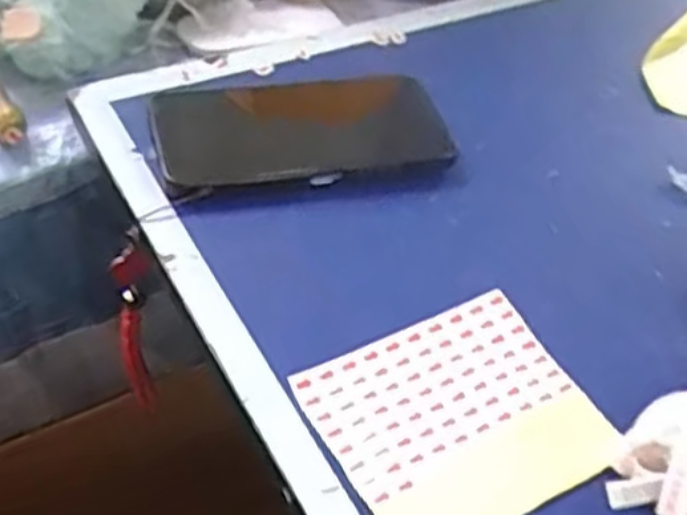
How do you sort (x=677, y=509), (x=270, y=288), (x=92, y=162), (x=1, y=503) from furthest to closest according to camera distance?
(x=1, y=503) → (x=92, y=162) → (x=270, y=288) → (x=677, y=509)

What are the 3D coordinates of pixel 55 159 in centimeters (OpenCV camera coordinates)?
(-16.9, -5.7, 53.7)

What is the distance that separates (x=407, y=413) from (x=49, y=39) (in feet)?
1.045

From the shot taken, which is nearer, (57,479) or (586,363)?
(586,363)

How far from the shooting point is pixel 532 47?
620mm

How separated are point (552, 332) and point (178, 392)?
0.353 metres

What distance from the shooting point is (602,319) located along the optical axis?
0.472 metres

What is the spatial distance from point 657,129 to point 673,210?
70 millimetres

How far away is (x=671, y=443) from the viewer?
14.73 inches

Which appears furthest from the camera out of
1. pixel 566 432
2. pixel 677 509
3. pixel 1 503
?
pixel 1 503

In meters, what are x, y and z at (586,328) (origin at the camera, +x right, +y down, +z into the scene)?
(0.121, 0.035, 0.467)

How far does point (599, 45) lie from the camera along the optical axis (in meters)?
0.623

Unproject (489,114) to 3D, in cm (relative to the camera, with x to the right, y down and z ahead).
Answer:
(8.8, -8.7, 56.4)

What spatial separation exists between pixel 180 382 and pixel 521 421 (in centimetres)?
36.2

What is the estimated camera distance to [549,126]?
0.569 metres

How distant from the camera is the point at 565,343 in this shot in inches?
18.12

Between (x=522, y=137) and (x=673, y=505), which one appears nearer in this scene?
(x=673, y=505)

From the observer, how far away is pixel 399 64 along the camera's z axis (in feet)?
1.935

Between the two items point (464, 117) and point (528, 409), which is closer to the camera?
point (528, 409)

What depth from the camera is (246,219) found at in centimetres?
48.1

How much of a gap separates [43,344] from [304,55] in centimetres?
25.9

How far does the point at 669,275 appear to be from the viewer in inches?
19.28

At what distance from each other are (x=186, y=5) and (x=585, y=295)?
331mm
